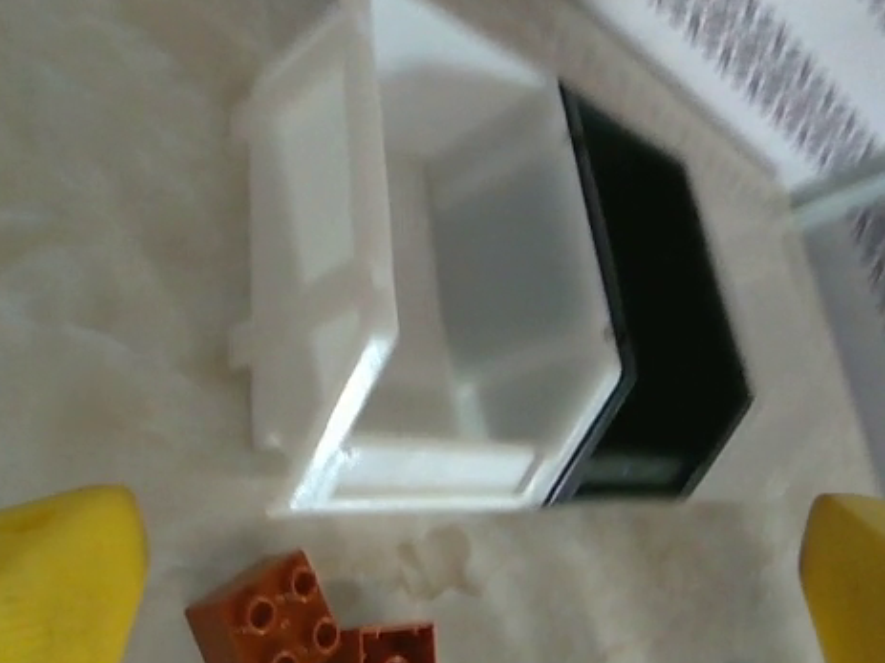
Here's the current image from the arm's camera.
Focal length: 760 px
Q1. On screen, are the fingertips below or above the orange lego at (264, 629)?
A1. The fingertips appear above the orange lego at (264, 629) in the image.

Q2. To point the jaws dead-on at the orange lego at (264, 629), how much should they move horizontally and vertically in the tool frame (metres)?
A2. Go 0.057 m to the left and 0.110 m down.

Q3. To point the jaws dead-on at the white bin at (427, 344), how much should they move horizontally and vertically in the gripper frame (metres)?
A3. The in-plane displacement from the gripper axis to the white bin at (427, 344) amounts to 0.020 m to the left and 0.107 m down.

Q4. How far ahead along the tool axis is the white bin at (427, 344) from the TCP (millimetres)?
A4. 207 mm from the fingertips.

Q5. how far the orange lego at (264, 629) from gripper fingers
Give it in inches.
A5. approx 5.6 in

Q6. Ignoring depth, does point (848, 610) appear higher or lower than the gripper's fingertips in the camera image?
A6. Point (848, 610) is lower in the camera image.

